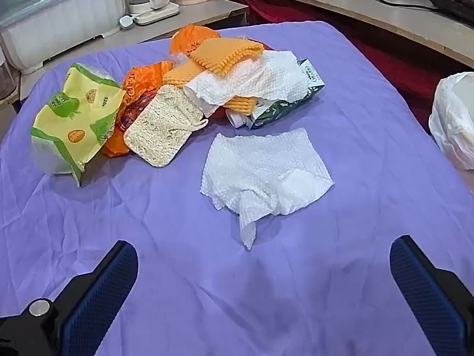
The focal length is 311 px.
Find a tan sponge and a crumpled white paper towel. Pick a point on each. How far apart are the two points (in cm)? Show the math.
Tan sponge: at (161, 132), depth ≈ 36.2 cm
Crumpled white paper towel: at (267, 175), depth ≈ 33.0 cm
Gap across the image ≈ 13.5 cm
Depth gap = 36.2 - 33.0 = 3.2 cm
Distance = √(gap across the image² + depth gap²) = √(13.5² + 3.2²) = 13.9 cm
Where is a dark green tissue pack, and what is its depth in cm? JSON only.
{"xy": [286, 103], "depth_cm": 38.3}
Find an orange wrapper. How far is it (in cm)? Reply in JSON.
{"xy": [140, 84], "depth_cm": 39.9}
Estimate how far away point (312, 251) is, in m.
0.27
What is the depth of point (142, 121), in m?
0.36
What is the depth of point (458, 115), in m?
0.35
